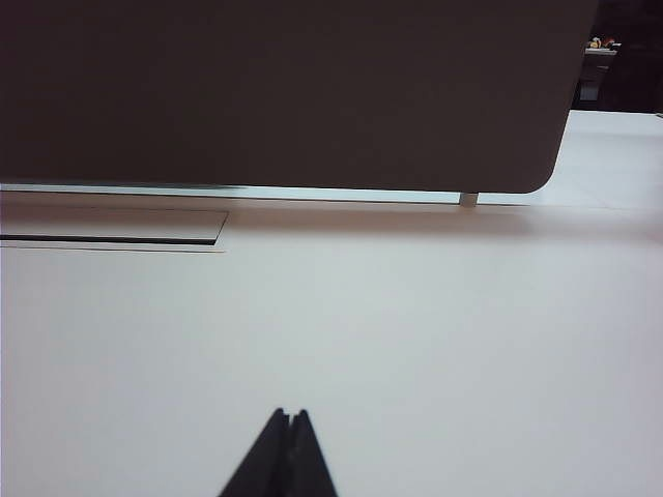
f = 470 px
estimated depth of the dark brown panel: 55 cm
